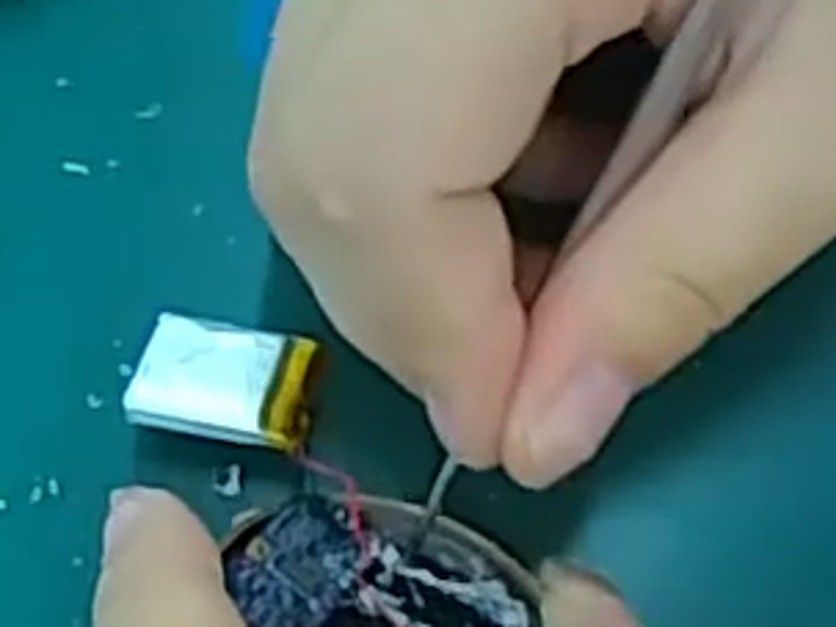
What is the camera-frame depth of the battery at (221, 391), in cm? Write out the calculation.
Edge pixels: (126, 385), (311, 417)
True span across the view ≈ 2.4 cm
Span in pixels = √((311 - 126)² + (417 - 385)²) = 188 px
Focal length ≈ 1620 px
Distance = focal length · true span / span in pixels = 1620 · 2.4 / 188 = 20.7 cm
